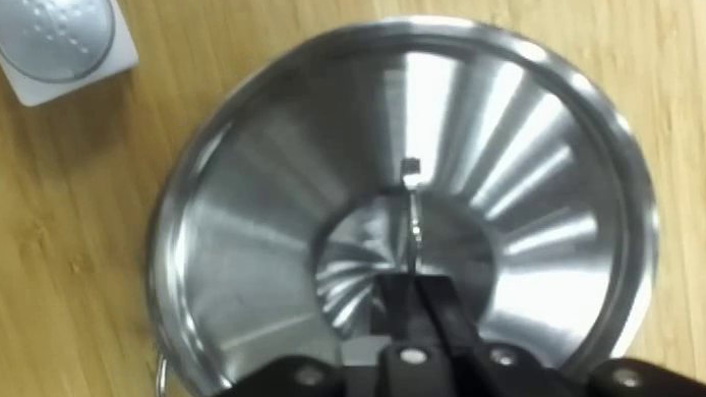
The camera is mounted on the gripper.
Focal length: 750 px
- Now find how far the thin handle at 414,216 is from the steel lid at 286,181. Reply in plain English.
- The steel lid at 286,181 and the thin handle at 414,216 are 0.031m apart.
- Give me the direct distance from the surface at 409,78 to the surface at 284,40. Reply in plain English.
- The distance from the surface at 409,78 to the surface at 284,40 is 0.106m.
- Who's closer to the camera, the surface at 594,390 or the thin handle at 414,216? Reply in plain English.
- Comparing how far the surface at 594,390 and the thin handle at 414,216 are from the camera, the nearer is the surface at 594,390.
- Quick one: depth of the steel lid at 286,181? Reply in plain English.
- The distance between the lens and the steel lid at 286,181 is 0.175m.
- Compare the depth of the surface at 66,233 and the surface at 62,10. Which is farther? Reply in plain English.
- Of the pair the surface at 66,233 and the surface at 62,10, the one farther out is the surface at 66,233.
